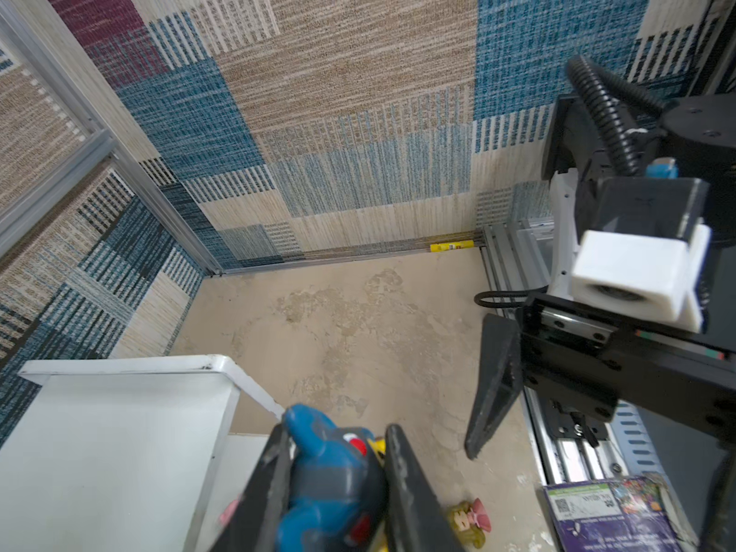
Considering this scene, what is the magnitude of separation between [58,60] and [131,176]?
0.668 feet

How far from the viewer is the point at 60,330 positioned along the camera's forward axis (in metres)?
0.498

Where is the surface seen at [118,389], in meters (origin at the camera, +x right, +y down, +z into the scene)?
(-0.206, 0.087, 0.242)

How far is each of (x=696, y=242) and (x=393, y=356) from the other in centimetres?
49.2

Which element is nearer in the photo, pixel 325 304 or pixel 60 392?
pixel 60 392

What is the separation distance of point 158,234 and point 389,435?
2.678ft

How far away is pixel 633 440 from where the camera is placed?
0.445 metres

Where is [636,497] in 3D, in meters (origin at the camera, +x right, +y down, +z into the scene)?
(0.306, 0.237, 0.389)

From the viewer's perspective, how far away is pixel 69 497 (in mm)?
197

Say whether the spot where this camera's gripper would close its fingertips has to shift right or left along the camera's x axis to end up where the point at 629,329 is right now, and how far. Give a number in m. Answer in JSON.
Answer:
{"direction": "right", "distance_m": 0.147}

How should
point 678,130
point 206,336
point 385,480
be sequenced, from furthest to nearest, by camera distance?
1. point 206,336
2. point 678,130
3. point 385,480

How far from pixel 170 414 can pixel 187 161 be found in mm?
560

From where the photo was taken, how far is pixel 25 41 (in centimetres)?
43.6

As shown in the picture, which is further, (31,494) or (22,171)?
(22,171)

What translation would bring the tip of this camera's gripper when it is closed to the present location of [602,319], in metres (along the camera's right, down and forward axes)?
(0.140, -0.025, 0.092)

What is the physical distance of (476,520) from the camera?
1.313ft

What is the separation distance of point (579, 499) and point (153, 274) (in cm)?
84.5

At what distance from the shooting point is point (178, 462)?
198 mm

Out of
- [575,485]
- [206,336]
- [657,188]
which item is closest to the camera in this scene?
[657,188]

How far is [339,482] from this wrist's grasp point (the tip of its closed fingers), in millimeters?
20

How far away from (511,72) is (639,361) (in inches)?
18.22

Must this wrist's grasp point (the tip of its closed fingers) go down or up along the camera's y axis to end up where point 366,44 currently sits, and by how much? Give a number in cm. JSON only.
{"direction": "up", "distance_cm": 37.1}

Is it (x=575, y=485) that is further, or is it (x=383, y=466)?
(x=575, y=485)

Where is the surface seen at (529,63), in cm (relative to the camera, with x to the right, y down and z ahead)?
(23.9, -29.7, 47.3)

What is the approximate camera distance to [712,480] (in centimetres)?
40.9

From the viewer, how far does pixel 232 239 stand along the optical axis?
79.0 cm

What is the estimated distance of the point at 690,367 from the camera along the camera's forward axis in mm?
158
